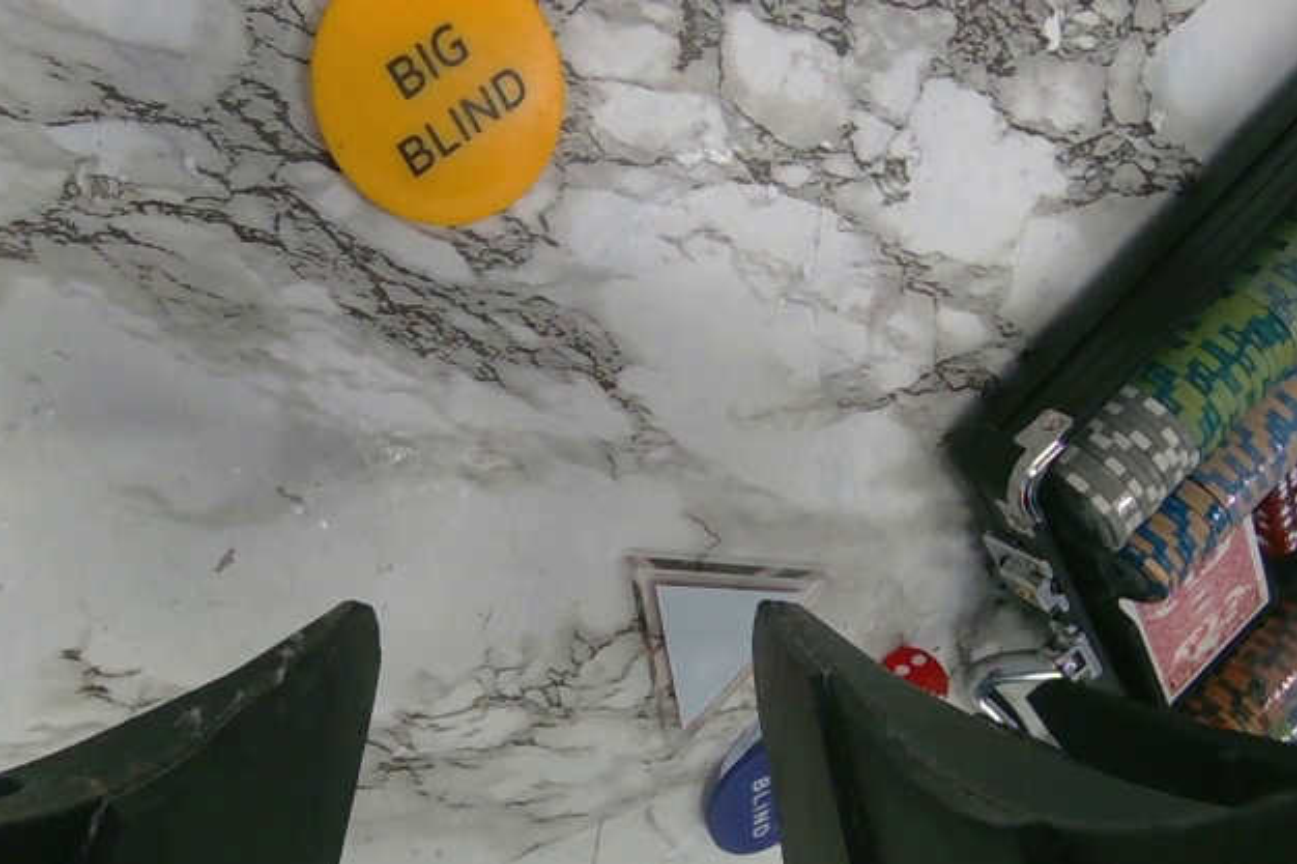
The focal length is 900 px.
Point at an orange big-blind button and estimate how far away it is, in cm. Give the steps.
Location: (438, 71)
Endpoints: (315, 111), (562, 111)
Size in the image = 562 - 315 = 247 px
Real size ≈ 4.7 cm
Distance from the camera = focal length * real size / size in the image = 900 * 4.7 / 247 = 17.1 cm
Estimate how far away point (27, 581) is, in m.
0.176
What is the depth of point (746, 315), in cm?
22.5
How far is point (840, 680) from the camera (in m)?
0.105
